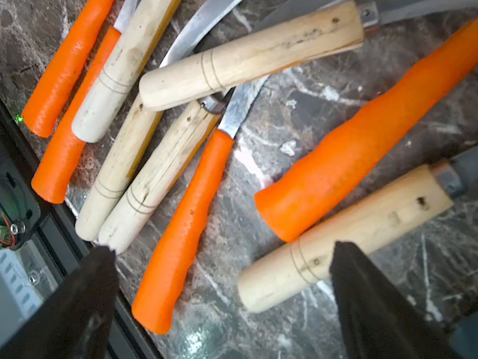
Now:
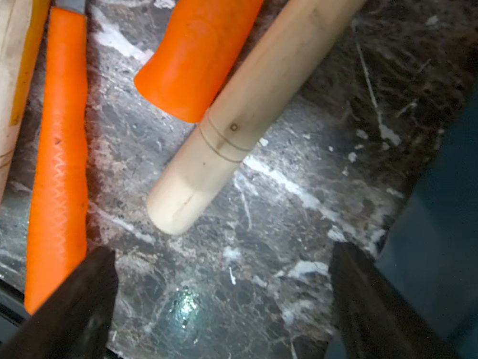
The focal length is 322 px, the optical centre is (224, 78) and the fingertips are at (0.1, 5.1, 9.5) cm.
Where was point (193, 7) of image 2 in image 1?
[310, 168]
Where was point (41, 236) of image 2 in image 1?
[159, 267]
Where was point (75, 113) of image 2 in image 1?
[208, 198]
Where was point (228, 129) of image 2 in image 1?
[312, 261]
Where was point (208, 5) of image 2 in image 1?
[321, 171]
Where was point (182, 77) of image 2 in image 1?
[289, 212]
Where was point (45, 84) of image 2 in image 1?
[195, 172]
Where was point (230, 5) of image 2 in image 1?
[336, 178]
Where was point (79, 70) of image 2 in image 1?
[218, 172]
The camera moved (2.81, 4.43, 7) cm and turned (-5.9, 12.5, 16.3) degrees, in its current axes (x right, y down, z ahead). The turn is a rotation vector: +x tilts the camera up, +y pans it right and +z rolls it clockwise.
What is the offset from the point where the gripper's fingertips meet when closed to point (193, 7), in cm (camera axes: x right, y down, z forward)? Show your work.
In image 1: (310, 168)
Lens distortion: small, but non-square pixels can throw off triangulation
Depth: about 11.7 cm
Right of the camera: about -1.1 cm
Down from the camera: about -2.4 cm
From the fingertips = (right, down, depth) - fingertips = (-1.1, -2.4, 11.7) - (0.1, 5.1, 9.5) = (-1.2, -7.5, 2.2) cm
Between the fingers? no
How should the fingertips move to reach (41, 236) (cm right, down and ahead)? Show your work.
In image 1: (159, 267)
Lens distortion: small
With the camera's turn undone = (159, 267) rotated by (5.9, -12.5, -16.3) degrees = (141, 253)
Shift in x = 141 - 41 = 100 px
Pixels from centre = 141 - 224 = -83 px
Depth = (focal length * move right - pixels from centre * move ahead) / shift = (322 * 2.81 - (-83) * 7) / 100 = (904.82 - (-581)) / 100 = 1485.82 / 100 = 14.9 cm
Right of the camera: about -8.5 cm
Down from the camera: about 6.8 cm
From the fingertips = (right, down, depth) - fingertips = (-8.5, 6.8, 14.9) - (0.1, 5.1, 9.5) = (-8.6, 1.7, 5.4) cm
Between the fingers? no
